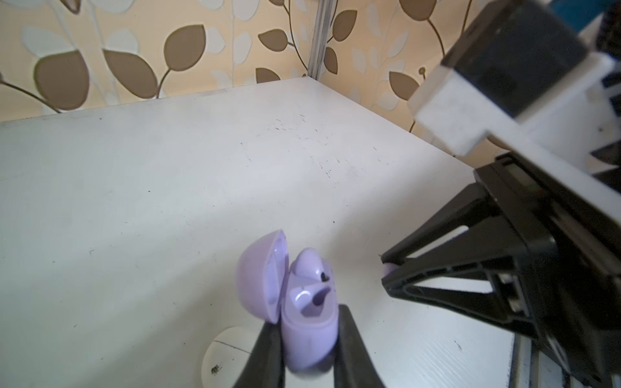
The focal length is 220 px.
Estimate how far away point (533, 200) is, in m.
0.106
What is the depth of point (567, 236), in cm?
9.0
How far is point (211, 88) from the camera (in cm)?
57.6
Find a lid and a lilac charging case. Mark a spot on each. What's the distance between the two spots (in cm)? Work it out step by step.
Lid: pixel (264, 260), depth ≈ 8.3 cm
Lilac charging case: pixel (292, 294), depth ≈ 8.2 cm
Offset in the image plane ≈ 1.6 cm
Depth offset = 8.3 − 8.2 = 0.1 cm
Distance = √(offset in the image plane² + depth offset²) = √(1.6² + 0.1²) = 1.6 cm
